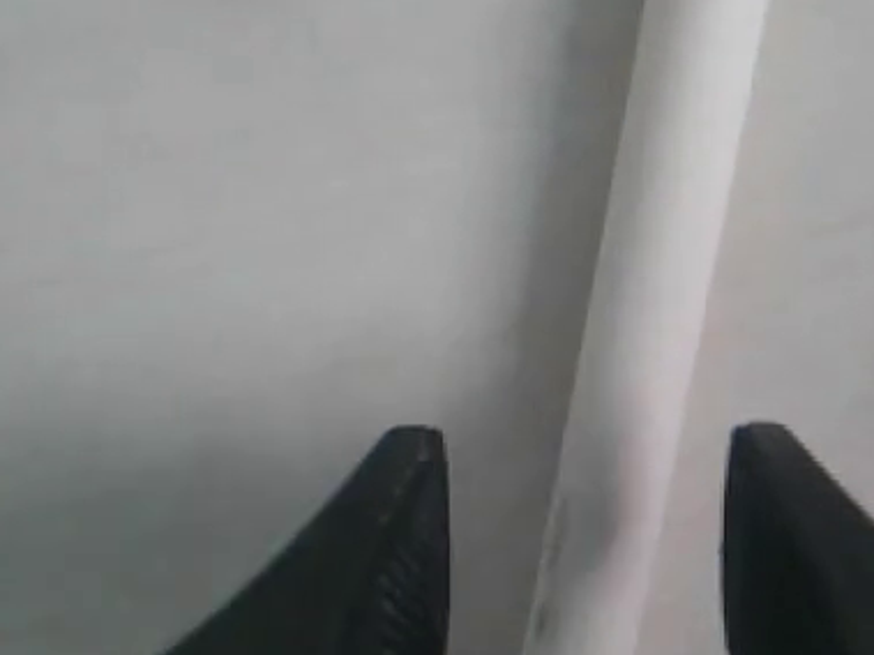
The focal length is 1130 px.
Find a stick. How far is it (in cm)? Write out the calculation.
Location: (683, 192)
Edge pixels: (605, 228), (718, 249)
Size in pixels = √((718 − 605)² + (249 − 228)²) = 115 px
Real size ≈ 1.4 cm
Depth = focal length × real size ÷ size in pixels = 1130 × 1.4 ÷ 115 = 13.8 cm
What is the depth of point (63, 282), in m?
0.163
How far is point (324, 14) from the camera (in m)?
0.151
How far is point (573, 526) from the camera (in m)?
0.145
